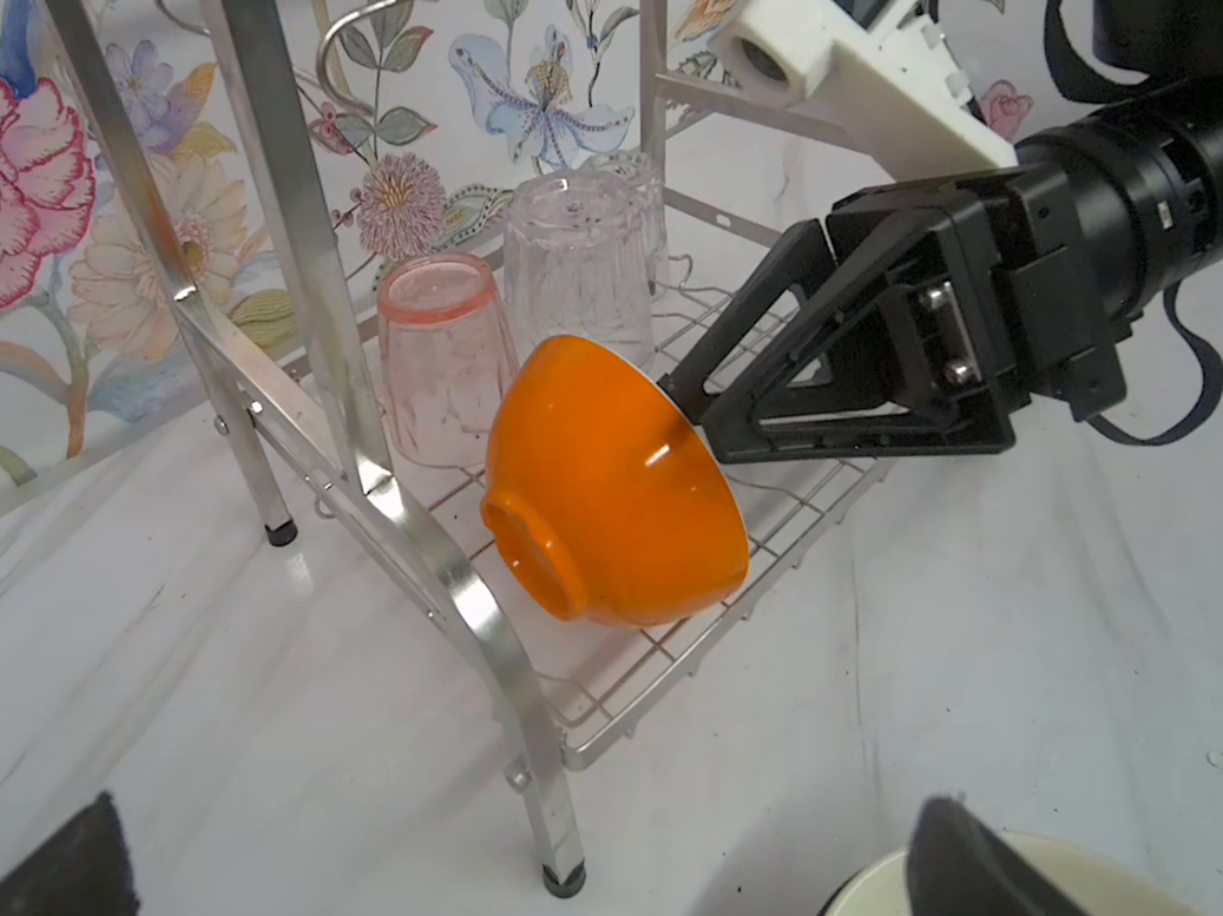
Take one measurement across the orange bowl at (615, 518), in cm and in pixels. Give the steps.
Real size ≈ 10.0 cm
Opposite edges: (519, 373), (681, 617)
Size in pixels = √((681 − 519)² + (617 − 373)²) = 293 px
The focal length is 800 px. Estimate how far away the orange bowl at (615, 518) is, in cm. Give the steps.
Distance from the camera = focal length × real size ÷ size in pixels = 800 × 10.0 ÷ 293 = 27.3 cm
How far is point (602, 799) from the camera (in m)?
0.321
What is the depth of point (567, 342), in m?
0.295
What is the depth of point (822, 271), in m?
0.271
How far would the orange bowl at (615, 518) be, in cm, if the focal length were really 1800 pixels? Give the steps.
Distance from the camera = focal length × real size ÷ size in pixels = 1800 × 10.0 ÷ 293 = 61.4 cm
